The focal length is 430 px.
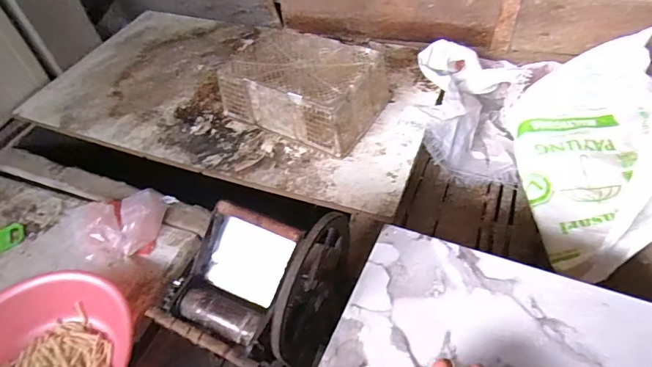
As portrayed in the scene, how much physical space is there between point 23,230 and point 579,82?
1.716 m

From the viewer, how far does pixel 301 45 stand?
1393mm

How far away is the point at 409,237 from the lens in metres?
0.783

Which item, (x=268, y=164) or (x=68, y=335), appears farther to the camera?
(x=268, y=164)

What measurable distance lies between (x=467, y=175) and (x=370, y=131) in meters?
0.349

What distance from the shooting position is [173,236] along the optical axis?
3.774 feet

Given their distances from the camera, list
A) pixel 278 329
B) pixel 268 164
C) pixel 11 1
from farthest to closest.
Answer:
pixel 11 1 > pixel 268 164 > pixel 278 329

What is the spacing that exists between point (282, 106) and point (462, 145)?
591 millimetres

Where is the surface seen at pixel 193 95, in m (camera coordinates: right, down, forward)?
(-0.482, -0.320, 1.548)

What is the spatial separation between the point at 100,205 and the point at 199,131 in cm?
38.0

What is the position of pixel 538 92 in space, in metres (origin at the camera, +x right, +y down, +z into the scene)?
(0.662, -0.284, 1.327)

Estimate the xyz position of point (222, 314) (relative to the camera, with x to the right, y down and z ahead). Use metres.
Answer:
(-0.175, 0.220, 0.719)

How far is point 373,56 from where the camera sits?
131.0 centimetres

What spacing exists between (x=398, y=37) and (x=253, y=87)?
68.7cm

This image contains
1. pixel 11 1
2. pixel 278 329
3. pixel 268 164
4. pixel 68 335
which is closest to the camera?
pixel 278 329

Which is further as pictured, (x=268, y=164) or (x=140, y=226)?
(x=268, y=164)

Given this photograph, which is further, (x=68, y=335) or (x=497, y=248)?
(x=497, y=248)

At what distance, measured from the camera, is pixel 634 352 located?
612 mm

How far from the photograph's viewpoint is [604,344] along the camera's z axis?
0.623m

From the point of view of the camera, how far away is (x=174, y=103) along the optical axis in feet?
5.006

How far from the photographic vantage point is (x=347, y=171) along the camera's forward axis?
1206 millimetres

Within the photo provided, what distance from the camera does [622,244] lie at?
93.5cm

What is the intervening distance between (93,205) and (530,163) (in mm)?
1211
